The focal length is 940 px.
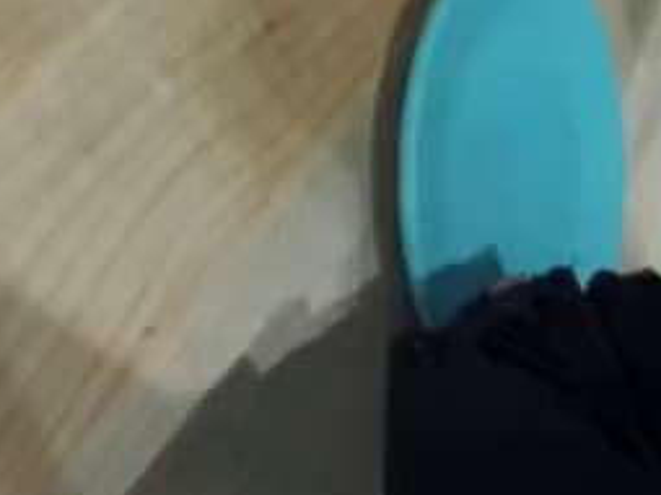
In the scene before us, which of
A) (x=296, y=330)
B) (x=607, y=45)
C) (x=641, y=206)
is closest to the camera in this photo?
(x=296, y=330)

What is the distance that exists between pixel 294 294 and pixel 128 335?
0.038 metres

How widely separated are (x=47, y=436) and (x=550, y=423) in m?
0.073

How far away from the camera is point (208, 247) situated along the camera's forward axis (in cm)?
15.4

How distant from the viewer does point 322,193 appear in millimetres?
176

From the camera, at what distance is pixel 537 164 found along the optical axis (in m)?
0.237

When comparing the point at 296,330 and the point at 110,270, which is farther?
the point at 296,330

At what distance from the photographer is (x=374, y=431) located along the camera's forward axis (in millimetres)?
193

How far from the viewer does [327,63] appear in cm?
17.6

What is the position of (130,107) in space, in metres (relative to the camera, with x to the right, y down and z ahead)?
(-0.029, -0.021, 0.140)

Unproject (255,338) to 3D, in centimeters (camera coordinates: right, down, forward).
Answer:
(-1.3, 1.6, 16.4)

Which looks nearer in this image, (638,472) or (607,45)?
(638,472)

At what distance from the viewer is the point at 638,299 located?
0.177 m

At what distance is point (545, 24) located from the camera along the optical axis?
235mm

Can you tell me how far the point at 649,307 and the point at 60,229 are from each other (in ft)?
0.351

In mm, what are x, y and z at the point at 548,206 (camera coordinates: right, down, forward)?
(57, -11, 243)

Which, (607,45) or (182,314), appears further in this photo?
(607,45)

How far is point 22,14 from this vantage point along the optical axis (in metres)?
0.124

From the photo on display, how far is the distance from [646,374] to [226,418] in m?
0.073

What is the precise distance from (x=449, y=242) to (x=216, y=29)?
0.075 m

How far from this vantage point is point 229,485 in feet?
0.526

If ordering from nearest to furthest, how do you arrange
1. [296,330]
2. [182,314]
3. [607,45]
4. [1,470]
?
[1,470], [182,314], [296,330], [607,45]

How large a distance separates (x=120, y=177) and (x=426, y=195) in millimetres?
73
